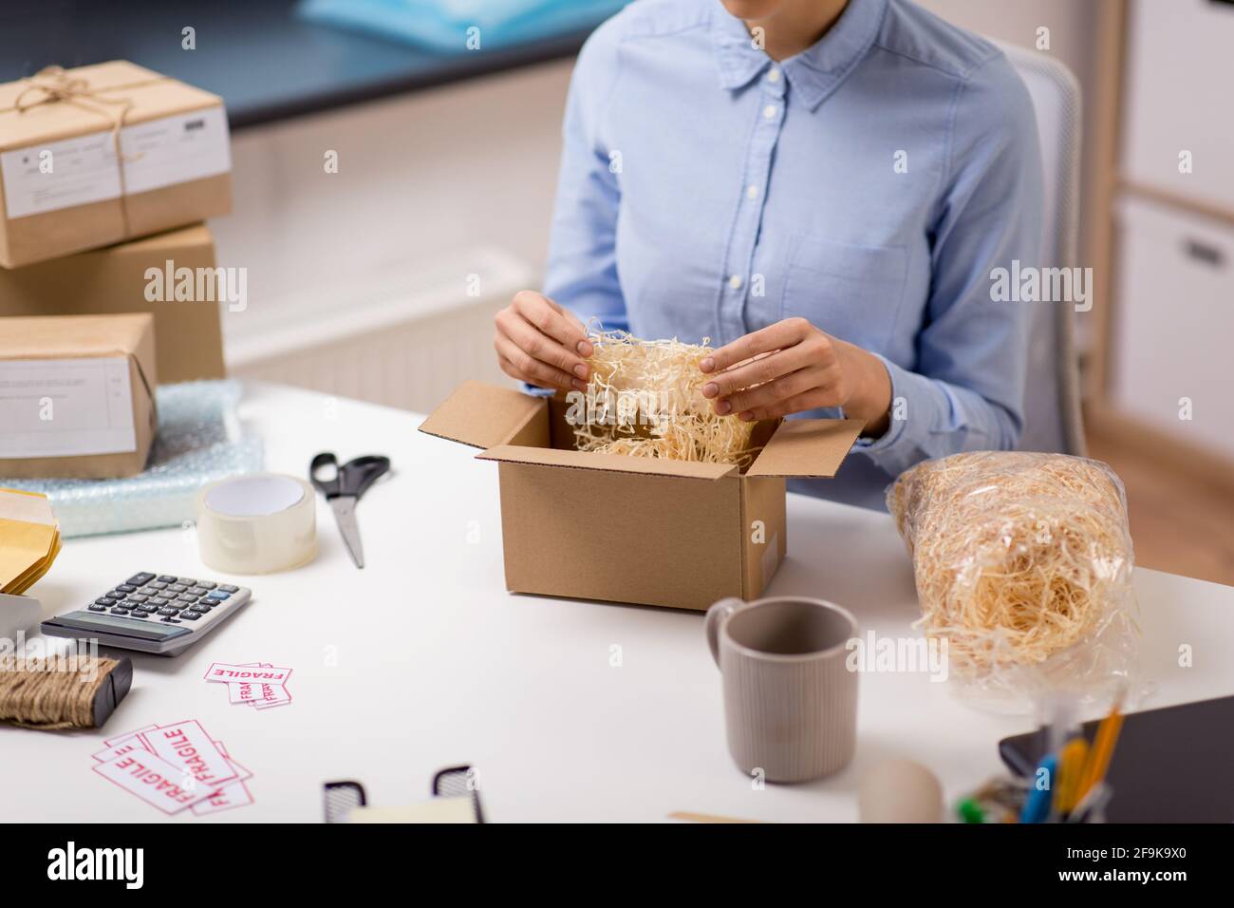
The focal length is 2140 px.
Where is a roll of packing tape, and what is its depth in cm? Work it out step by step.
Location: (257, 524)
Edge pixels: (197, 530), (316, 518)
Apparent span = √((316 - 197)² + (530 - 518)²) = 120 px
True span ≈ 9.2 cm
Depth = focal length · true span / apparent span = 2140 · 9.2 / 120 = 164.1 cm
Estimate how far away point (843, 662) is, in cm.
138.8
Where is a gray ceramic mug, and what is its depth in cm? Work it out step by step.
Location: (785, 685)
Edge pixels: (768, 598), (807, 779)
Apparent span = √((807 - 768)² + (779 - 598)²) = 185 px
True span ≈ 12.0 cm
Depth = focal length · true span / apparent span = 2140 · 12.0 / 185 = 138.8 cm
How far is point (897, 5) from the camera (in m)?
1.840
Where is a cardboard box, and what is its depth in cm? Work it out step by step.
Location: (634, 504)
Edge pixels: (420, 426), (786, 526)
Apparent span = √((786 - 420)² + (526 - 426)²) = 379 px
True span ≈ 27.9 cm
Depth = focal length · true span / apparent span = 2140 · 27.9 / 379 = 157.5 cm
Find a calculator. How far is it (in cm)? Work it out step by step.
Location: (152, 614)
Edge pixels: (44, 629), (251, 596)
Apparent span = √((251 - 44)² + (629 - 596)²) = 210 px
True span ≈ 15.4 cm
Depth = focal length · true span / apparent span = 2140 · 15.4 / 210 = 156.9 cm
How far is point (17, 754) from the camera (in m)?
1.454
